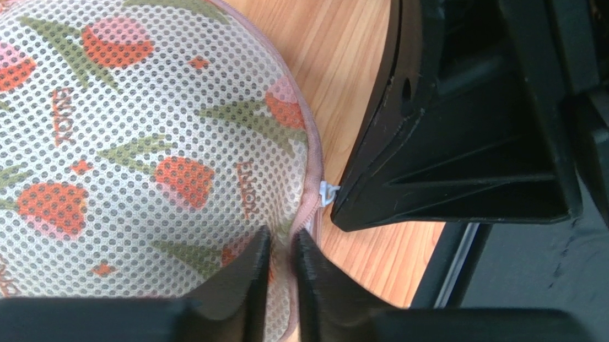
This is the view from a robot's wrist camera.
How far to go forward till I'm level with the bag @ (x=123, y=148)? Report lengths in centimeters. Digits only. 1.1
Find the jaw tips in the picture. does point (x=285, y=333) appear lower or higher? Lower
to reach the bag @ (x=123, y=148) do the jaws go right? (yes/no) No
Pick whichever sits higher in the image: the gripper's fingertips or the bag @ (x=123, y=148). The bag @ (x=123, y=148)
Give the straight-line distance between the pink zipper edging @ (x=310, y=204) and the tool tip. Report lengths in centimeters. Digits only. 2.2
